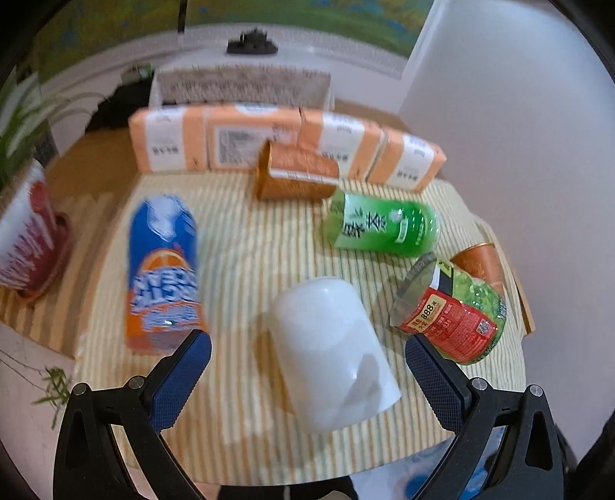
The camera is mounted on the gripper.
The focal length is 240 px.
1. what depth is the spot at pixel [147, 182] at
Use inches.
I'd say 10.1 inches.
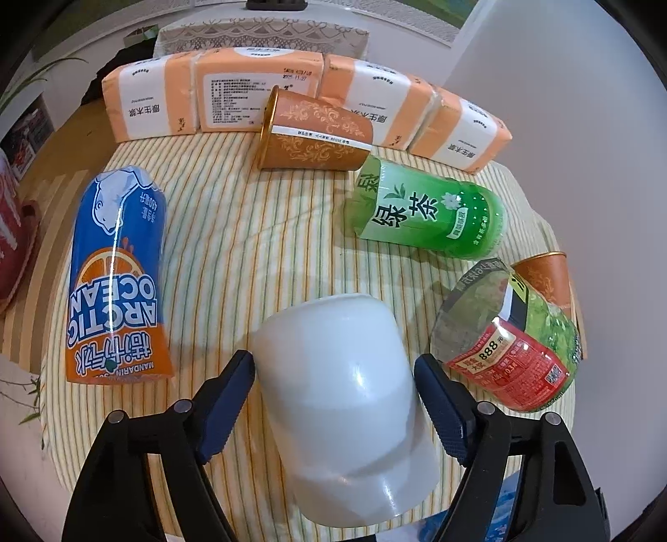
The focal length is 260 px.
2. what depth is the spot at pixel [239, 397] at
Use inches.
I'd say 3.5 inches.
